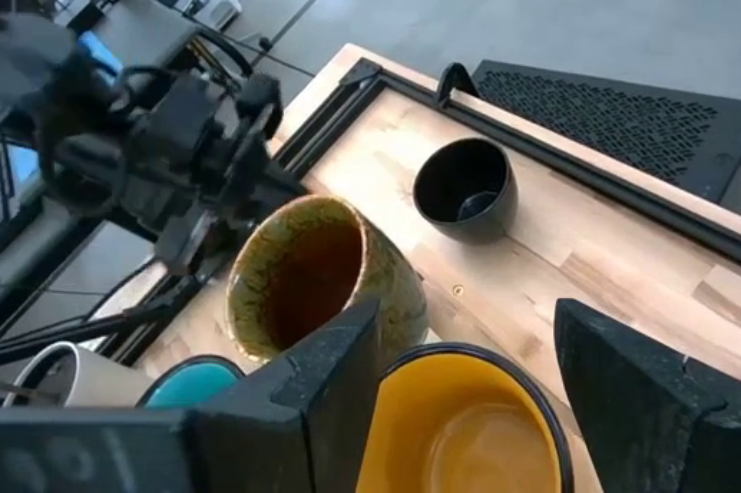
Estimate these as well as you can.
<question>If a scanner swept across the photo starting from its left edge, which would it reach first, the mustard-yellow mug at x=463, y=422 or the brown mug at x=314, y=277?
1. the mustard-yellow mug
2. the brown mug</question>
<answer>2.</answer>
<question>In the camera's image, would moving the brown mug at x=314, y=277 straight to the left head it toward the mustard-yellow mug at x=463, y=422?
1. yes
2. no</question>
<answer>2.</answer>
